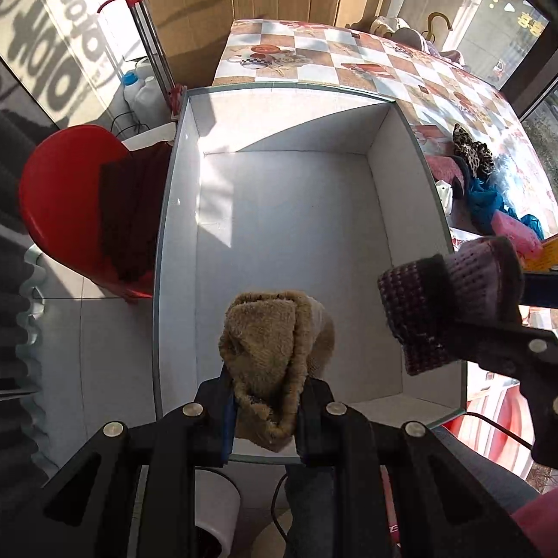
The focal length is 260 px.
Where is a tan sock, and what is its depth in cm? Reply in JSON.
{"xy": [269, 344], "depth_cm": 8.6}
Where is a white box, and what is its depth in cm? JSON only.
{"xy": [381, 180], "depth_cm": 25.2}
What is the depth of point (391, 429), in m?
0.070
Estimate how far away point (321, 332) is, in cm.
10.8
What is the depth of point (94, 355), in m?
0.758
